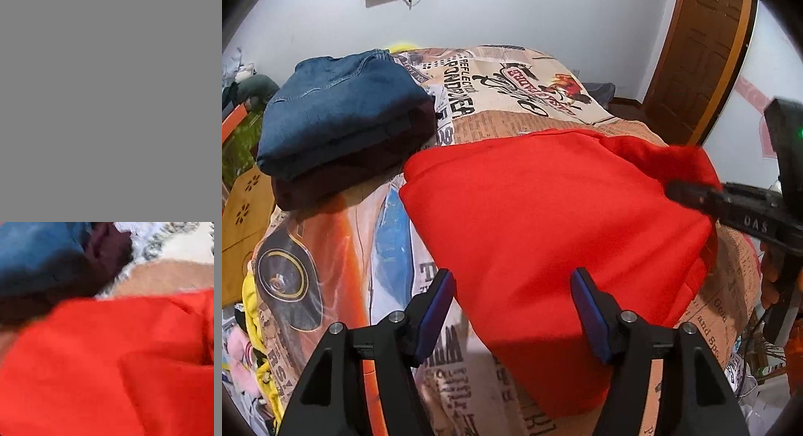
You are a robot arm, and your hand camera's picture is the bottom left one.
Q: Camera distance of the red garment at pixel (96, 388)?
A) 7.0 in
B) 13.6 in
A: A
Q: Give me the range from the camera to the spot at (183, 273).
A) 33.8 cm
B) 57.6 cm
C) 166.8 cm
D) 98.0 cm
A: A
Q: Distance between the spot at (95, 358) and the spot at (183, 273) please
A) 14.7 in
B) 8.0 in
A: B
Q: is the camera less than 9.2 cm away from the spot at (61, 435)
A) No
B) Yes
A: A
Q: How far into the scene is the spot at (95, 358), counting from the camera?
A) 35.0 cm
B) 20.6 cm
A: B
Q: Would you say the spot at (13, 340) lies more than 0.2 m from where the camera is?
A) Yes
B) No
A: A
